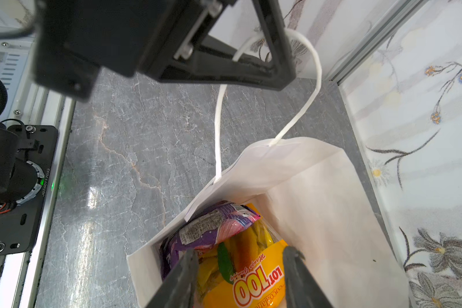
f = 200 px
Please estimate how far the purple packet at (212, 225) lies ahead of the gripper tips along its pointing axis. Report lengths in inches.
4.9
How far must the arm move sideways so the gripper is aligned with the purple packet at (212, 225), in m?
0.031 to the left
